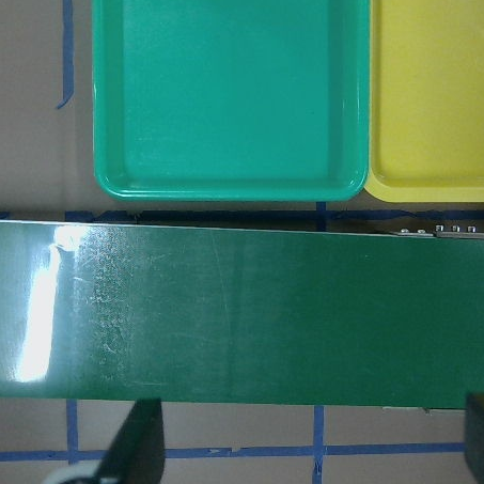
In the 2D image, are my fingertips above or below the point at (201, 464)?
Above
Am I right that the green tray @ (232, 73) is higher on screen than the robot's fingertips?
Yes
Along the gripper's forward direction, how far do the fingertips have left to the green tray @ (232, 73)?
Roughly 335mm
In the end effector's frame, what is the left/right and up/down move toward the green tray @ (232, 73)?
52mm left and 169mm up
